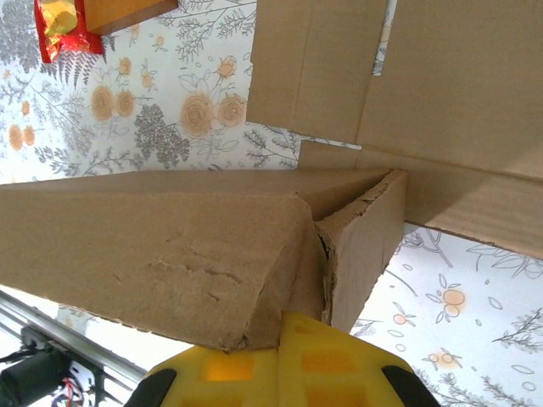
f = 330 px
Question: Would you say the box located at [451, 114] is left or right of the gripper? Tell me briefly.
Answer: I'm going with right.

Question: How far is the red snack packet located at [78, 40] from where the picture was taken? Tell me briefly.
Answer: Roughly 36.6 centimetres.

Question: Question for the scene: gripper goes 9 centimetres ahead in its facing direction — is the box located at [451, 114] still beyond it?
Answer: Yes

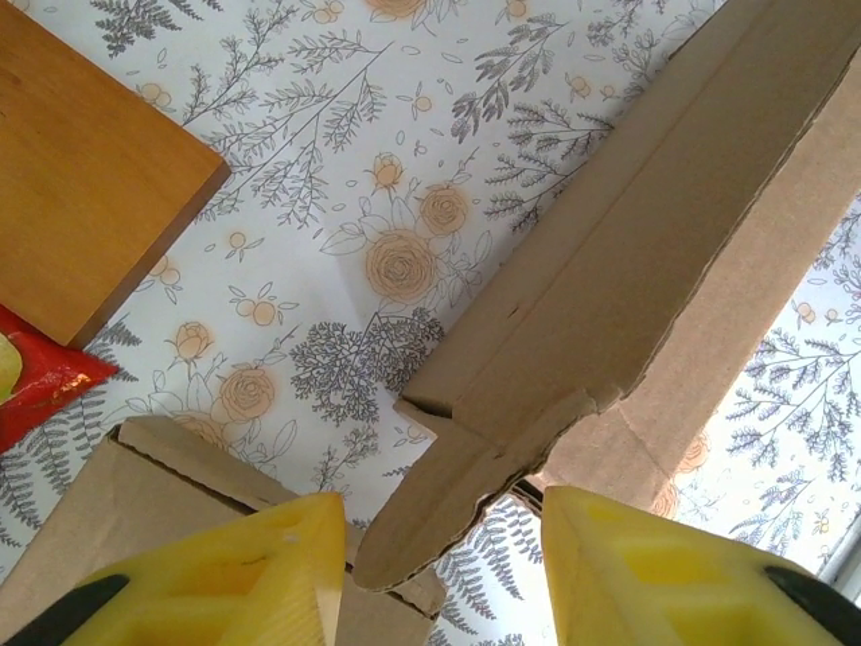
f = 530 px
Question: Would you say the red snack packet located at [43, 376] is left or right of the gripper? Tell me briefly.
Answer: I'm going with left.

Question: How far is the brown cardboard box located at [154, 485] from where the picture was taken? Tell me briefly.
Answer: Roughly 21.4 centimetres.

Question: Question for the scene: gripper goes 10 centimetres ahead in its facing direction — is the wooden board located at [105, 181] still beyond it?
Answer: Yes

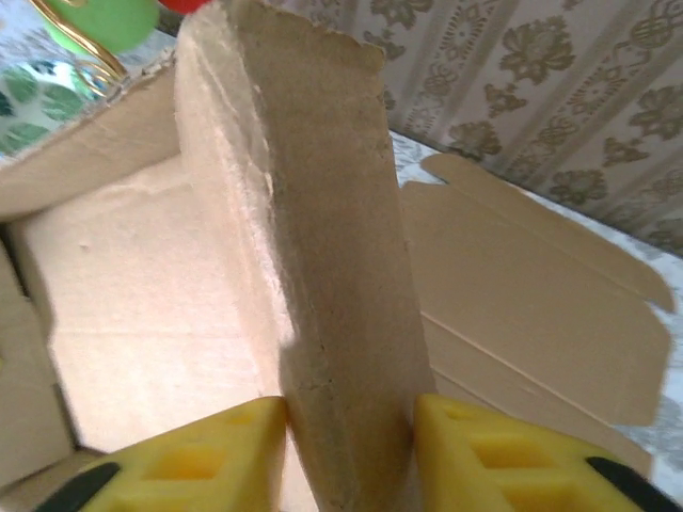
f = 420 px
Question: Would you say the brown cardboard paper box located at [288, 245] is left or right of the gripper? Tell me briefly.
Answer: I'm going with left.

Question: How far is the brown cardboard paper box located at [288, 245] from where the picture was taken? Tell me briefly.
Answer: Roughly 7.2 centimetres.

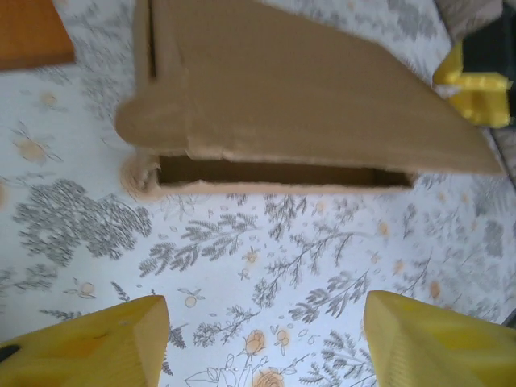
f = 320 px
Question: Would you say the wooden board located at [35, 39] is left or right of the gripper? Tell me briefly.
Answer: I'm going with left.

Question: How far is the brown cardboard box located at [259, 100] from where the picture was taken? Tell me briefly.
Answer: Roughly 16.1 centimetres.

